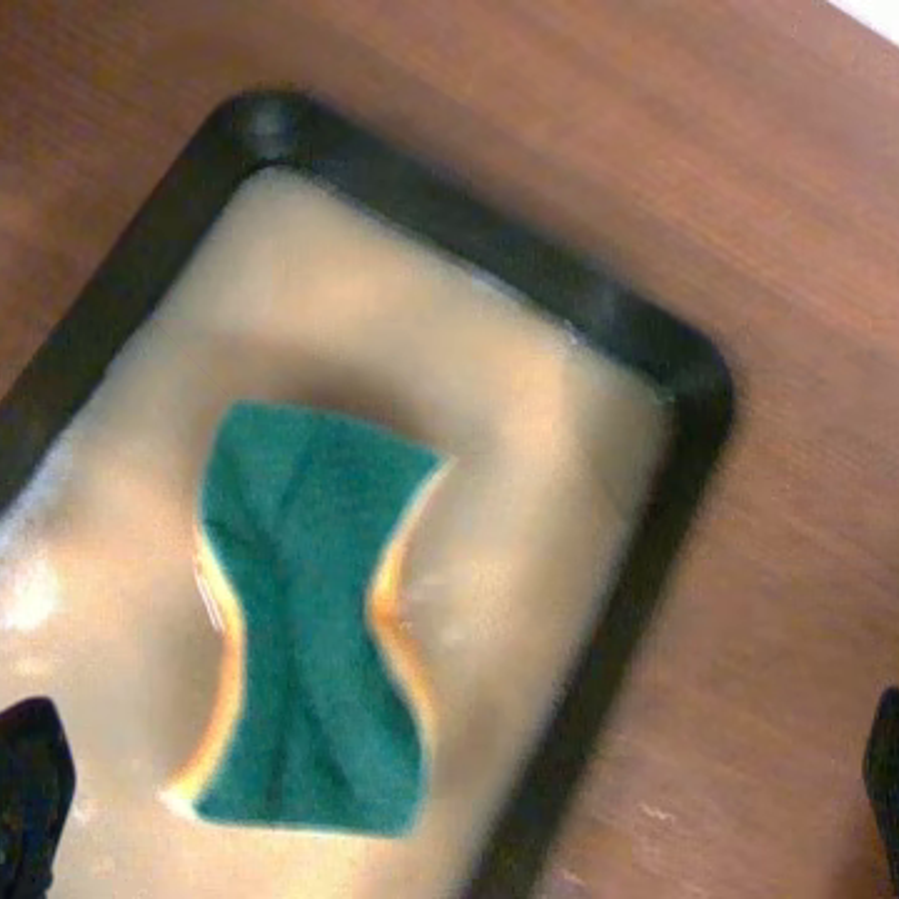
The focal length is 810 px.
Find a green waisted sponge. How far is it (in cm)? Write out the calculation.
Location: (308, 760)
Opposite edges: (291, 825), (339, 416)
Size in the image = √((339 − 291)² + (825 − 416)²) = 412 px
True size ≈ 11.2 cm
Depth = focal length × true size / size in the image = 810 × 11.2 / 412 = 22.0 cm
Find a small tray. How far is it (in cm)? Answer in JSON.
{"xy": [268, 128], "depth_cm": 26.5}
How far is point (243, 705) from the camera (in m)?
0.22
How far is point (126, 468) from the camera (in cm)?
25.3
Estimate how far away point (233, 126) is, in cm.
25.8
